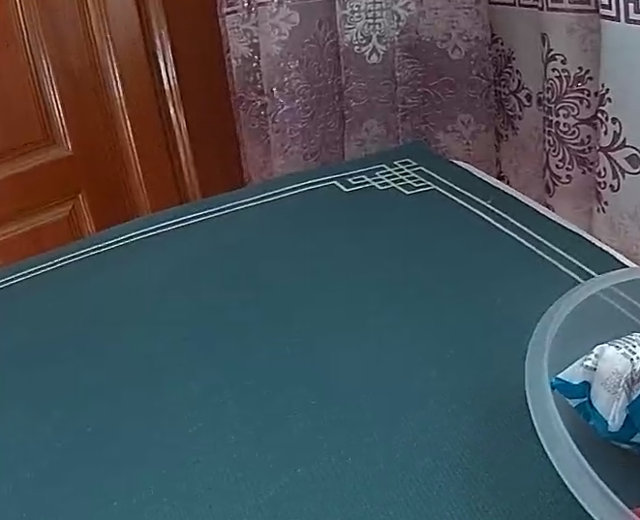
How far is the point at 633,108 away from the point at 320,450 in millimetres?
300

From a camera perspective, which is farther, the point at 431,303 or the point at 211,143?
the point at 211,143

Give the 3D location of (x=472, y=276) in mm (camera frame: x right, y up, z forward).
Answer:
(98, -9, 378)

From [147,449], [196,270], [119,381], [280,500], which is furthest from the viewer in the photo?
[196,270]

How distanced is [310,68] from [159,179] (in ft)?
1.387

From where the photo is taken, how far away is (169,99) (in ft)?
2.762

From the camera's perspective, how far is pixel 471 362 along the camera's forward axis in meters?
0.302

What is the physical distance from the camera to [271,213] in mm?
490

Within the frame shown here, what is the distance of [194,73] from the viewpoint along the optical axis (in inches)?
33.09

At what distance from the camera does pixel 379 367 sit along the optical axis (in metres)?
0.306

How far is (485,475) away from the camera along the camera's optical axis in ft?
0.773

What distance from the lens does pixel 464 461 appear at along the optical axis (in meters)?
0.244

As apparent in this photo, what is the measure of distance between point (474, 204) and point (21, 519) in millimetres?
392

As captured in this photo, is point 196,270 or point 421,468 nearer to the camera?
point 421,468

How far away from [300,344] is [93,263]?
0.216m

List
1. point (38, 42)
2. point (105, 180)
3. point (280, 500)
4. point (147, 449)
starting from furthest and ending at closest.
1. point (105, 180)
2. point (38, 42)
3. point (147, 449)
4. point (280, 500)

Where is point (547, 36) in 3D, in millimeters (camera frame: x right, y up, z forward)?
(187, 198, 457)

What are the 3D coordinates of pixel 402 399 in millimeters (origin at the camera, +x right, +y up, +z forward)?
(40, -68, 284)

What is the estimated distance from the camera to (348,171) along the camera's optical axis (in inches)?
21.93

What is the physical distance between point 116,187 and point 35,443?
0.627 meters

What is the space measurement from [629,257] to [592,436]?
20.0 cm

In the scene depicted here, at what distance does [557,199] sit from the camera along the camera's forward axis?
51.2 cm

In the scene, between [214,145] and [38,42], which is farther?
[214,145]
